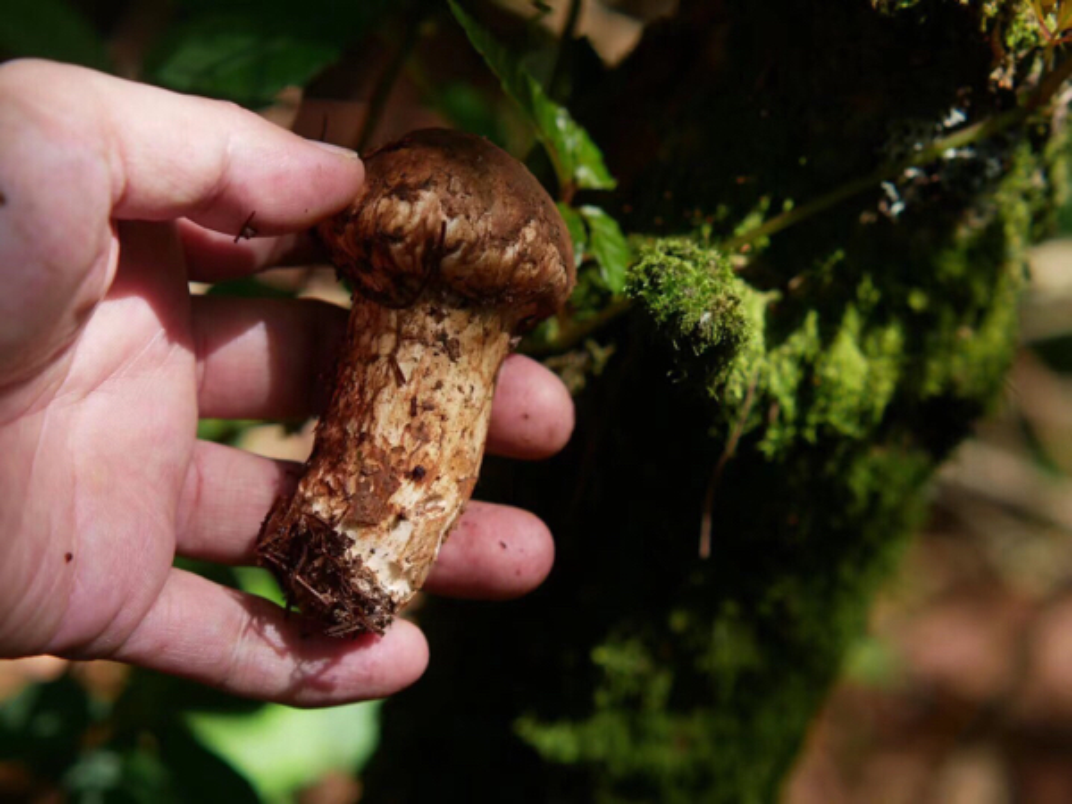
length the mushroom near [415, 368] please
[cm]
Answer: about 10.4 cm
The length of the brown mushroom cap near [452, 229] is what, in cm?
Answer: about 4.8 cm
